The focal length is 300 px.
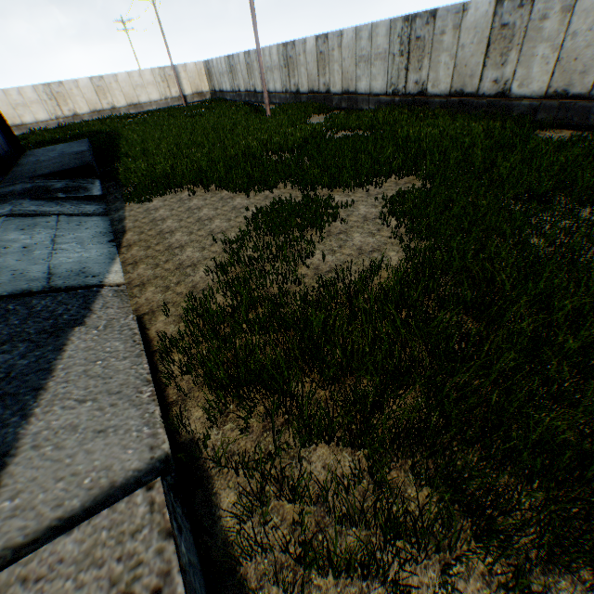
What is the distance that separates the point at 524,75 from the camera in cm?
1033

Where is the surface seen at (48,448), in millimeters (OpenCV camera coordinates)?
(-2359, 1442, 2822)

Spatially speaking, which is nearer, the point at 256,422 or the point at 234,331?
the point at 256,422

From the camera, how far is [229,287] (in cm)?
494

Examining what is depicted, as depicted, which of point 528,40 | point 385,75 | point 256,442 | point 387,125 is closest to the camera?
point 256,442

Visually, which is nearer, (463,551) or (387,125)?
(463,551)

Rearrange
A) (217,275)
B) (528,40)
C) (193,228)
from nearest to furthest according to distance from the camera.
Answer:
1. (217,275)
2. (193,228)
3. (528,40)

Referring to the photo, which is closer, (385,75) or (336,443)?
(336,443)

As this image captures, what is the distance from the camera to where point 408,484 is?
2590mm

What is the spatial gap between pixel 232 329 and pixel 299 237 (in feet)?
9.29

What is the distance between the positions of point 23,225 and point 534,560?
417 inches

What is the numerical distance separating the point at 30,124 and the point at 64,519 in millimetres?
41023

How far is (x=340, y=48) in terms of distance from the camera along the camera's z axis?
1661cm

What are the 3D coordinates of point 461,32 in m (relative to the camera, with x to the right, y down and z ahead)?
(6.32, -10.16, 11.39)

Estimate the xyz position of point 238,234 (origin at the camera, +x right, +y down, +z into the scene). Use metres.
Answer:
(-1.35, -1.44, 6.81)

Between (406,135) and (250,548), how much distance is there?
1223 cm

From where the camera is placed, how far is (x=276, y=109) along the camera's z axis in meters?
20.5

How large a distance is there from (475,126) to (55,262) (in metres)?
12.8

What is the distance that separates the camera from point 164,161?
11.4 m

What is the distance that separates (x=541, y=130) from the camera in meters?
10.1

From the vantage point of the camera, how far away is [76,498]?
2.49 metres

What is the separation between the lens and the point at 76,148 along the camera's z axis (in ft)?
49.1

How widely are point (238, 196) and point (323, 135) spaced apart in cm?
654
